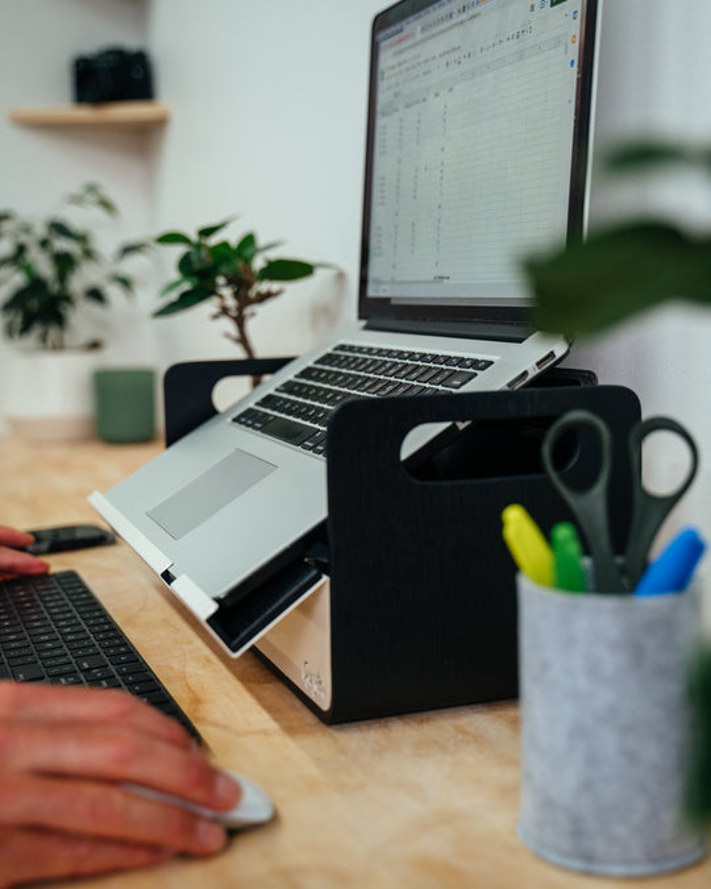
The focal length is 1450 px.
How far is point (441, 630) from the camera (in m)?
0.821
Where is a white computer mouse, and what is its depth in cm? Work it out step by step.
Pixel: (231, 818)
Endpoints: (125, 785), (274, 810)
Size in the image = sqrt((274 - 125)^2 + (810 - 785)^2) = 151 px
Actual size ≈ 7.3 cm
Distance from the camera = focal length * actual size / size in the image = 1450 * 7.3 / 151 = 70.1 cm
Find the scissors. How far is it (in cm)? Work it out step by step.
Pixel: (598, 497)
Endpoints: (598, 416), (626, 590)
Size in the image = sqrt((626 - 598)^2 + (590 - 416)^2) = 176 px
Actual size ≈ 8.4 cm
Distance from the camera = focal length * actual size / size in the image = 1450 * 8.4 / 176 = 69.2 cm
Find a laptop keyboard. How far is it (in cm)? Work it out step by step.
Pixel: (348, 383)
Endpoints: (232, 420), (493, 362)
Size in the image = sqrt((493 - 232)^2 + (420 - 362)^2) = 267 px
Actual size ≈ 19.1 cm
Distance from the camera = focal length * actual size / size in the image = 1450 * 19.1 / 267 = 103.7 cm
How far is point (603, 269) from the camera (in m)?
0.525
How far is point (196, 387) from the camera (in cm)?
120.9
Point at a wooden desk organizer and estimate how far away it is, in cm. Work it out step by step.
Pixel: (421, 538)
Endpoints: (295, 692), (564, 372)
Size in the image = sqrt((564 - 295)^2 + (692 - 372)^2) = 418 px
Actual size ≈ 23.5 cm
Distance from the camera = focal length * actual size / size in the image = 1450 * 23.5 / 418 = 81.5 cm
